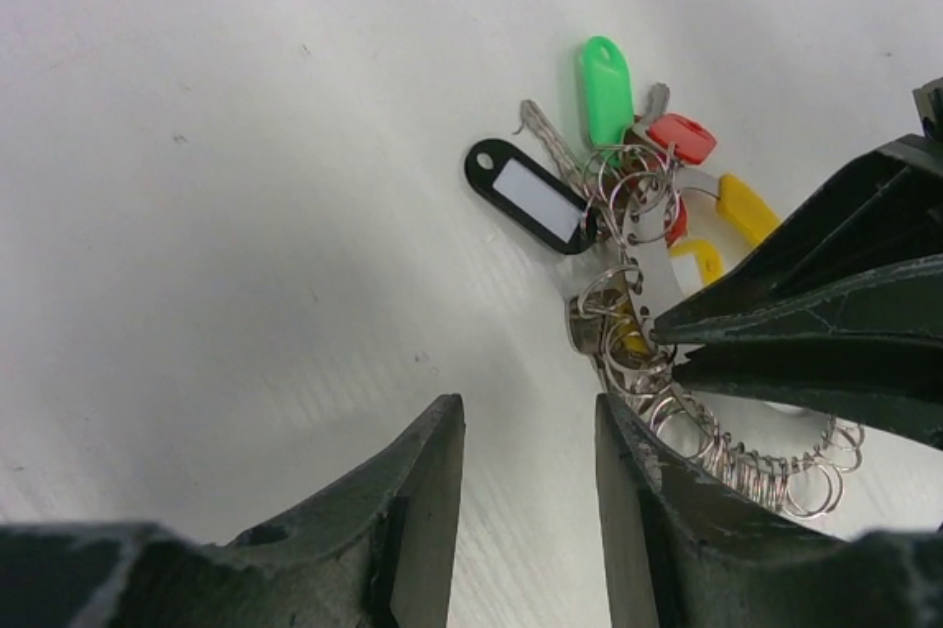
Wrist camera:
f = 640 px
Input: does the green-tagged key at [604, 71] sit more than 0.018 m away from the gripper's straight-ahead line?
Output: Yes.
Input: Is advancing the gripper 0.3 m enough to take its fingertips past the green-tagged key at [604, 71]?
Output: Yes.
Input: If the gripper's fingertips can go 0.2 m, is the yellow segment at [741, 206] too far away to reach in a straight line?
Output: No.
